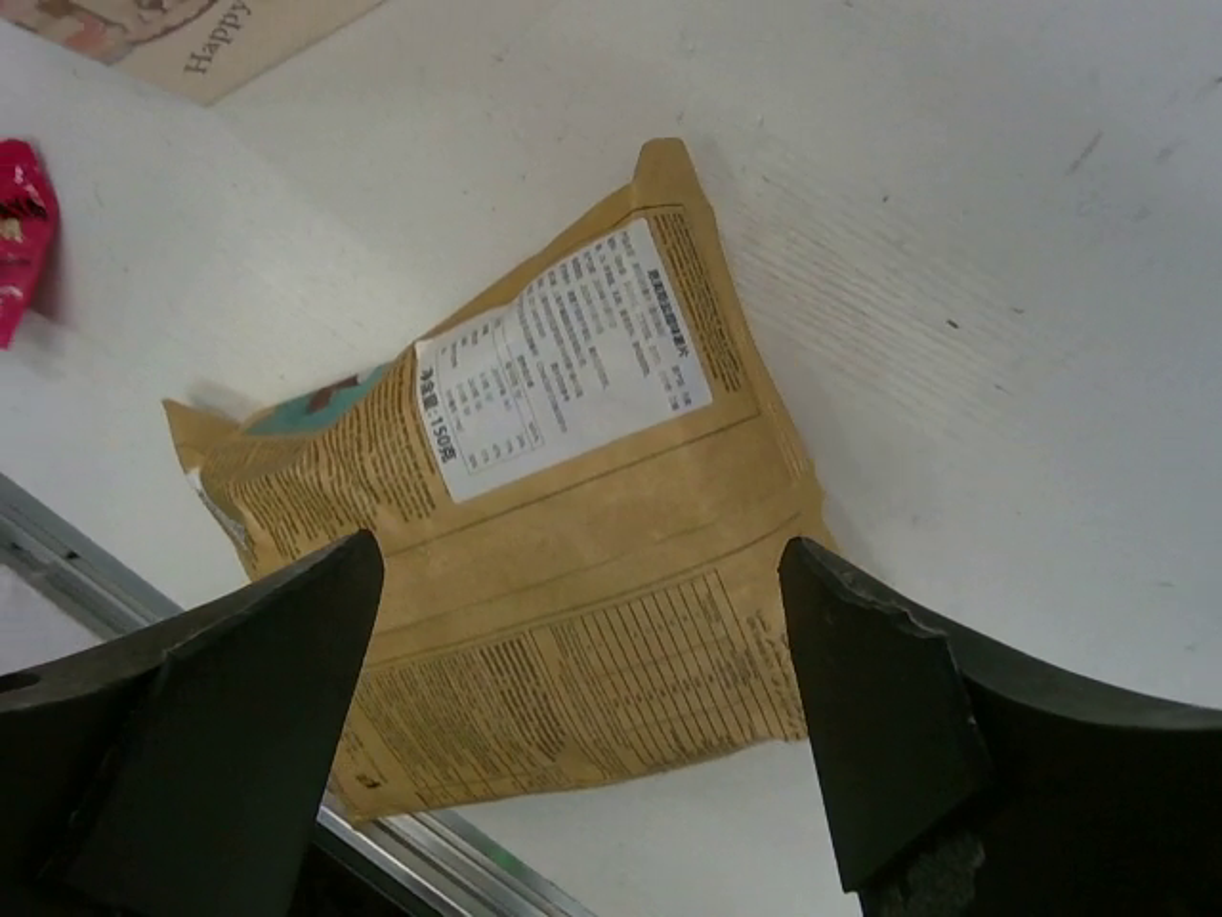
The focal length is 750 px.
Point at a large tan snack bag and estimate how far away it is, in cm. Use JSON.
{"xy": [552, 535], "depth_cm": 23.6}
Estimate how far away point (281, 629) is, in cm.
10.5
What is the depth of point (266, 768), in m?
0.101
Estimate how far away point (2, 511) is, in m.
0.389
